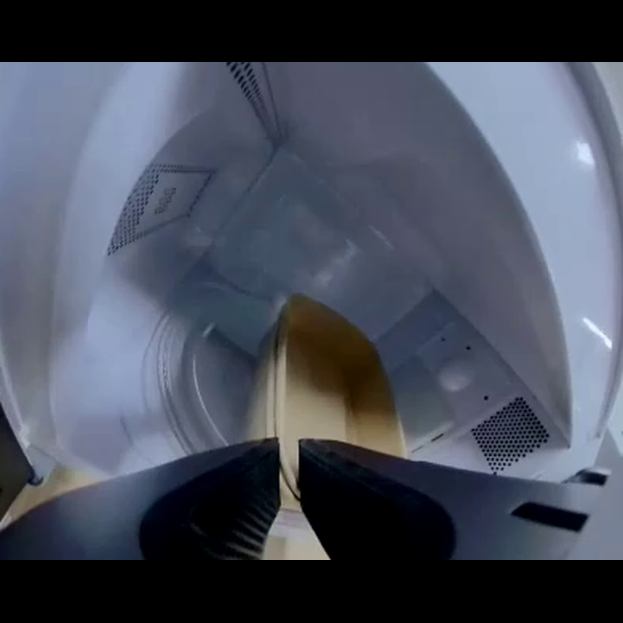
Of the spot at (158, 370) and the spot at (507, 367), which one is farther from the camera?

The spot at (507, 367)

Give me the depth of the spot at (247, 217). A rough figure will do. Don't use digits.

Twenty-nine centimetres

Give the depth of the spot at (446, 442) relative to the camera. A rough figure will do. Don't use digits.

Twenty-two centimetres

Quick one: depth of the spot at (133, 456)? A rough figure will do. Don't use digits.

Eleven centimetres

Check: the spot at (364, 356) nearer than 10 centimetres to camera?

No

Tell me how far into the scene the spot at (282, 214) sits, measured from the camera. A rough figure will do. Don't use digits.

Thirty centimetres

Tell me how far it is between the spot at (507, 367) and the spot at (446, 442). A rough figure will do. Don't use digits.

Ten centimetres

